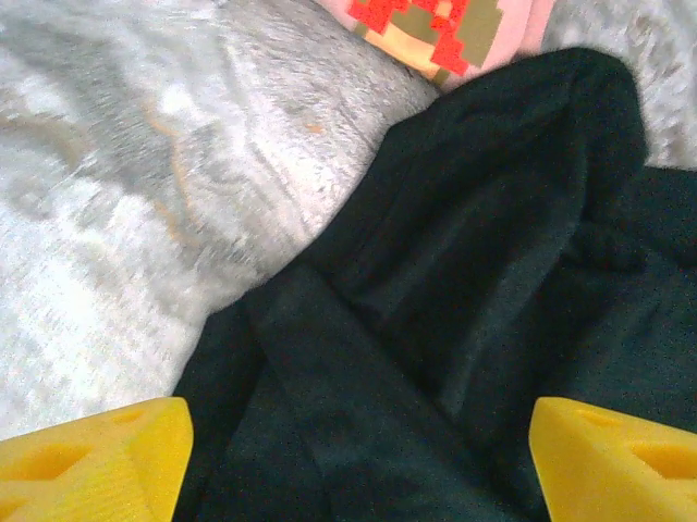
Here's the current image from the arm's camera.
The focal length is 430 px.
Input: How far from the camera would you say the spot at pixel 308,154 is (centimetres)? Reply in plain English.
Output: 22.0 cm, roughly.
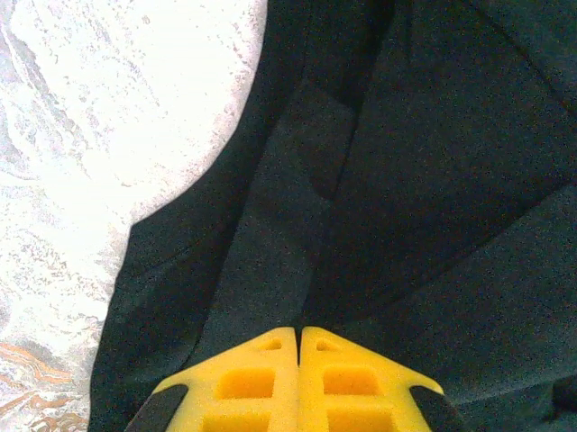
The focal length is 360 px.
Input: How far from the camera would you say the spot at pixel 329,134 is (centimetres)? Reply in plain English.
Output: 15.6 cm, roughly.
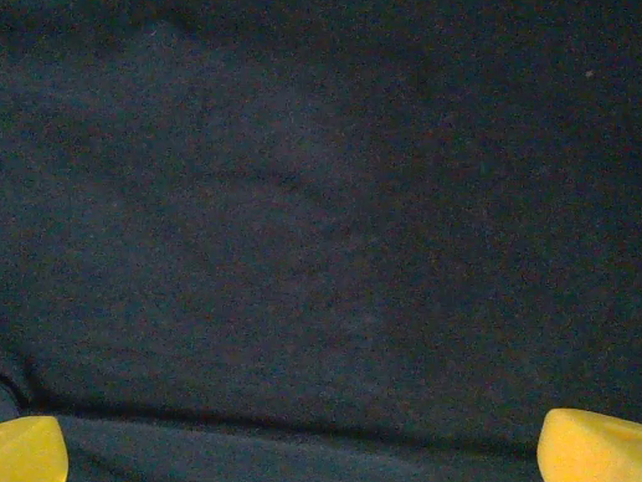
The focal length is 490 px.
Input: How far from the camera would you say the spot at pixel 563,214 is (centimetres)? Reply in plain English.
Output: 15.4 cm, roughly.
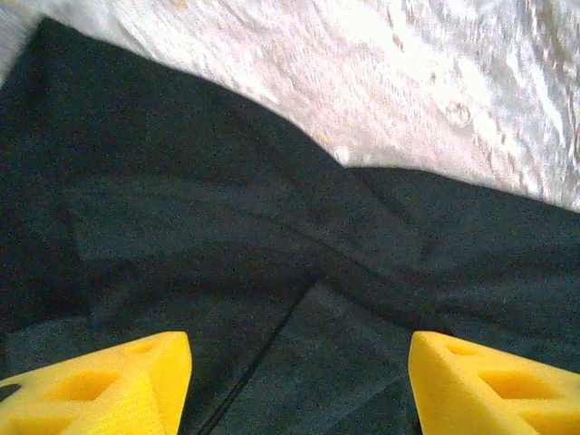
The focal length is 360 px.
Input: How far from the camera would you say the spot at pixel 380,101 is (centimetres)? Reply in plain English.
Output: 22.2 cm, roughly.
